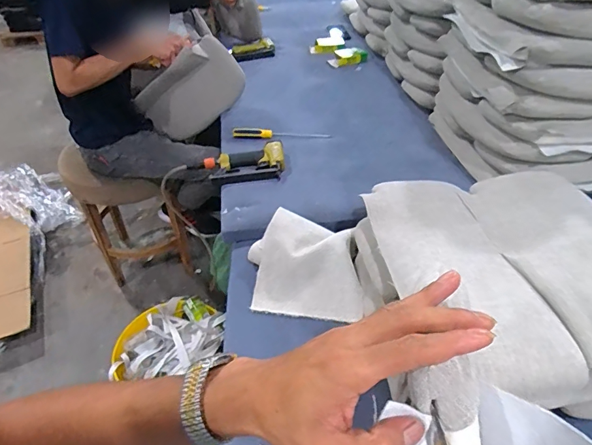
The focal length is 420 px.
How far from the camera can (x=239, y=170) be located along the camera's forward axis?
108.7cm

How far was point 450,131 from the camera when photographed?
1116mm

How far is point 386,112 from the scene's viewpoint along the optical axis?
1.334m

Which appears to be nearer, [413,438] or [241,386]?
[413,438]

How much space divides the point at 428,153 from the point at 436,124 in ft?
0.387

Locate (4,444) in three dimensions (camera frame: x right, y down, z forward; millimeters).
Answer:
(-210, 159, 300)

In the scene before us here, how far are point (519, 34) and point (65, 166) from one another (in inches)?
56.43

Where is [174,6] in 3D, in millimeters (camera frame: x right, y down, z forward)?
(-480, -848, 1639)

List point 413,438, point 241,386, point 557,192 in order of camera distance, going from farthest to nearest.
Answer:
point 557,192 > point 241,386 > point 413,438

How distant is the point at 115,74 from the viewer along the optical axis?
4.018 ft

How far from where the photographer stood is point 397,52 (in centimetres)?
138.9

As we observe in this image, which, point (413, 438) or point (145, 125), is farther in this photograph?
point (145, 125)

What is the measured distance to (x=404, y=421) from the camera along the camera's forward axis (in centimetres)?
24.7

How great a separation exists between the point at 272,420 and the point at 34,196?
2.357m

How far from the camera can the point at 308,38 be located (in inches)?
72.92

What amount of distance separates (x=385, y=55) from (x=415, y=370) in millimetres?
1527

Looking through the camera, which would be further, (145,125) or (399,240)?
(145,125)

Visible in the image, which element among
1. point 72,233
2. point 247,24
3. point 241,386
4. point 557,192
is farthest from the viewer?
point 72,233

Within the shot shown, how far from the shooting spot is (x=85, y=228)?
2.177 meters

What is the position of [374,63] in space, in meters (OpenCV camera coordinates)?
(0.297, -0.598, 1.570)

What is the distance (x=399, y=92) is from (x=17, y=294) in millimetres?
1694

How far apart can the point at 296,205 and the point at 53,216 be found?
1.705 metres

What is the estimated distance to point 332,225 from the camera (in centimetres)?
95.7
